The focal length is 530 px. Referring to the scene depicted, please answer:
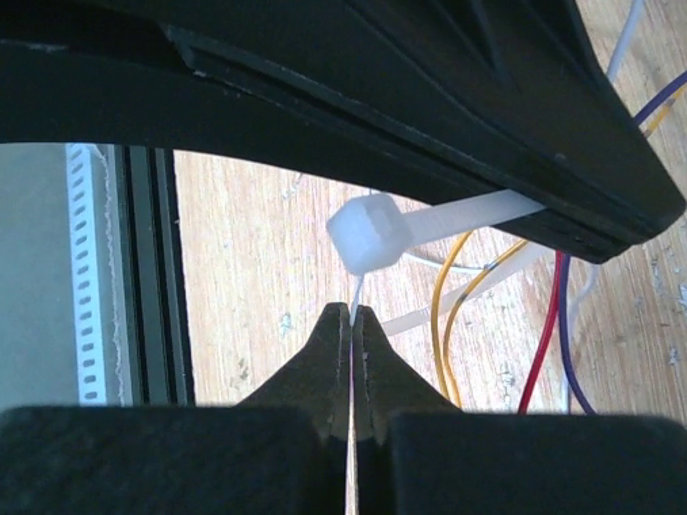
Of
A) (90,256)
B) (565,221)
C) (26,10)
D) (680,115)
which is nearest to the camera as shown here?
(26,10)

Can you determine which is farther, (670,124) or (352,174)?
(670,124)

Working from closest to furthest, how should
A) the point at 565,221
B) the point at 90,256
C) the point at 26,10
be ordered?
1. the point at 26,10
2. the point at 565,221
3. the point at 90,256

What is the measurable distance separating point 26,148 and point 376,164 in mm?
474

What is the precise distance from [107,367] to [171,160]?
0.141 m

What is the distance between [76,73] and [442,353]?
162 mm

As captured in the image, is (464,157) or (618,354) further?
(618,354)

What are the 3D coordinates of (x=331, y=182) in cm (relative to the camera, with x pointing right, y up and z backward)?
(-0.5, 3.4, -24.3)

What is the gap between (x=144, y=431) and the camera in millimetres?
34

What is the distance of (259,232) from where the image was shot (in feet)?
0.893

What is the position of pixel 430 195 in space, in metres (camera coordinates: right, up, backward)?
(0.014, 0.010, -0.084)

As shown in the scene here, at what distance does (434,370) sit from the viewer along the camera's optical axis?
0.203 m

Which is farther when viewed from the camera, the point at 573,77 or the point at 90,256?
the point at 90,256

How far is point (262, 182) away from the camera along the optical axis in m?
0.272

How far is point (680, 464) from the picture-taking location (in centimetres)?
3.2

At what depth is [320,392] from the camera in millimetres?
85

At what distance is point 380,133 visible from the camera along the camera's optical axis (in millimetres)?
75

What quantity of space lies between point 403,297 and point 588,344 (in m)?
0.073

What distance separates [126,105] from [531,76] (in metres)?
0.060

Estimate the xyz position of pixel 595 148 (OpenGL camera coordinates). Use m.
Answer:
(0.039, 0.017, -0.080)

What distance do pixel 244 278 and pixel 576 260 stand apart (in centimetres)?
16.7

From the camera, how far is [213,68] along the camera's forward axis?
6.7cm

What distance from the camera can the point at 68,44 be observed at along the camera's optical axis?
64mm
